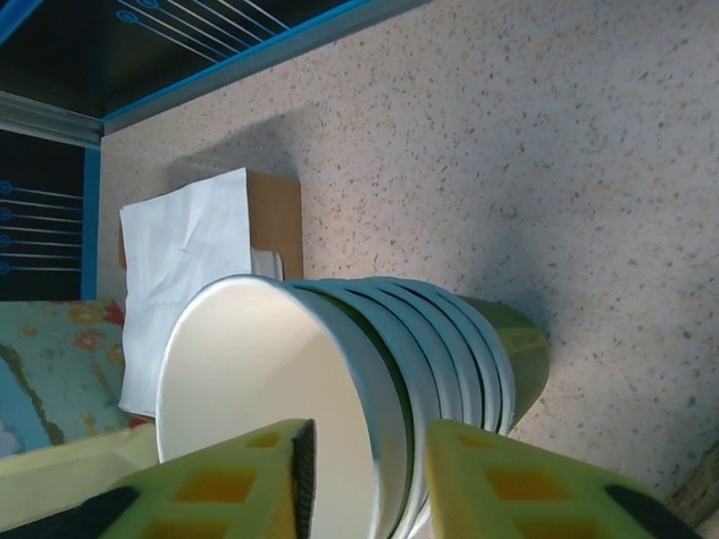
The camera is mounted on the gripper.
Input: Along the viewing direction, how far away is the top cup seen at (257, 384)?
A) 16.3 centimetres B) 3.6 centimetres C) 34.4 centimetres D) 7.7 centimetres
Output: A
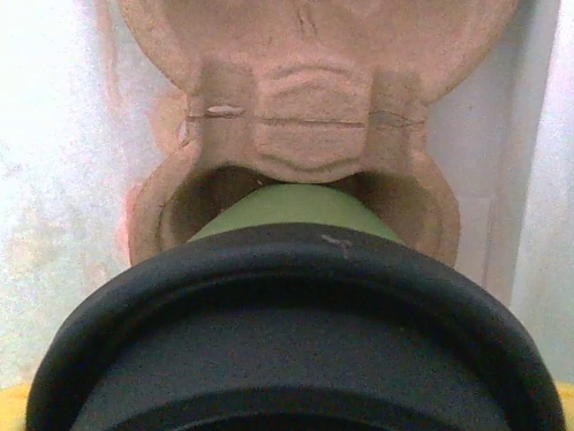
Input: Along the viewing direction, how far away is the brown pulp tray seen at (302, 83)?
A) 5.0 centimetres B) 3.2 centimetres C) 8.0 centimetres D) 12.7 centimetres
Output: D
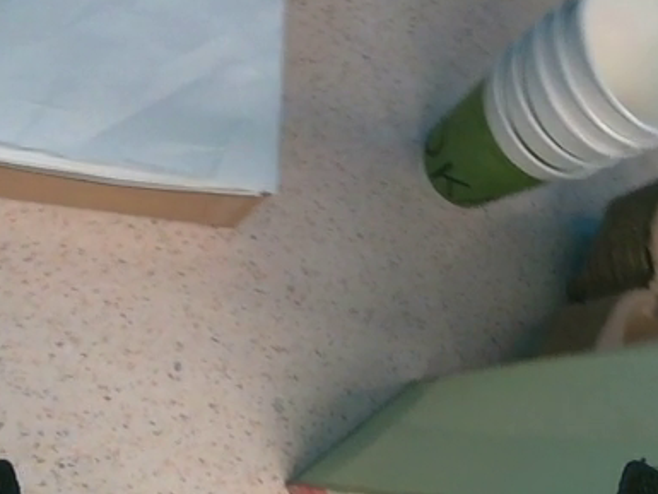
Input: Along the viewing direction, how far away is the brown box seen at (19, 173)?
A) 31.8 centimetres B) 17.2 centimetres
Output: A
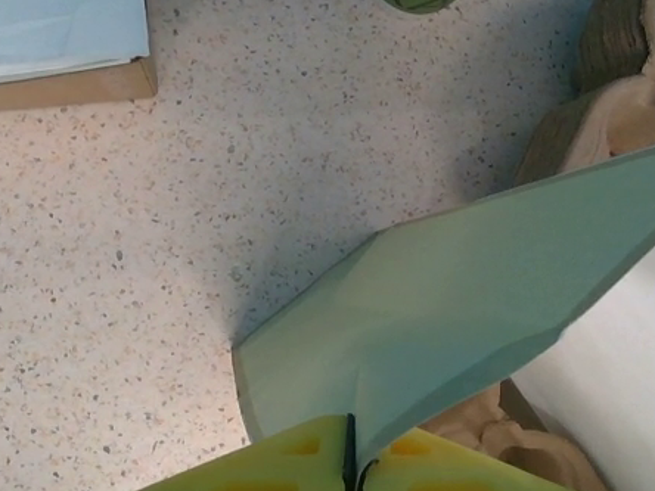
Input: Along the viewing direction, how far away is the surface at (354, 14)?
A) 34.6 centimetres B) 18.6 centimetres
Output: A
